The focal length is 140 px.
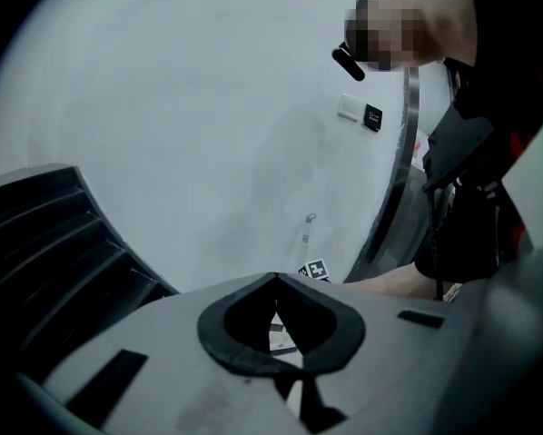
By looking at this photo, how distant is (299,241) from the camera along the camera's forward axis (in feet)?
1.89

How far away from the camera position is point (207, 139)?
42.8 cm

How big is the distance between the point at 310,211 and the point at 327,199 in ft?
0.27

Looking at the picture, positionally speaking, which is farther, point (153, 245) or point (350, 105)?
point (153, 245)

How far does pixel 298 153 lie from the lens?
0.45 meters

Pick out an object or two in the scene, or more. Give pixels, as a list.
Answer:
- black slatted structure [46, 243]
- curved metal rail [405, 144]

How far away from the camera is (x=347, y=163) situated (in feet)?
1.51

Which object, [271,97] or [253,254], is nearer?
[271,97]

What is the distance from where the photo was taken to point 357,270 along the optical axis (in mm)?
606

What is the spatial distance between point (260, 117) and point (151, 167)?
1.631 feet

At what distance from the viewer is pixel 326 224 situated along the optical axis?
54.9cm

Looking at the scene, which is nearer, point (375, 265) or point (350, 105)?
point (350, 105)

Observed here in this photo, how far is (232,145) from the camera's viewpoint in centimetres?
44.0

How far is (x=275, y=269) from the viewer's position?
62.9 centimetres

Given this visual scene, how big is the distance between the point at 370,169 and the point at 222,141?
1.926ft

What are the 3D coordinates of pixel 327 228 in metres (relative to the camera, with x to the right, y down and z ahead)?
(0.237, 0.048, 0.556)

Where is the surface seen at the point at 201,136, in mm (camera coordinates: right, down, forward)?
(-260, -293, 423)

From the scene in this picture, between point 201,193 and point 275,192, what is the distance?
293 millimetres
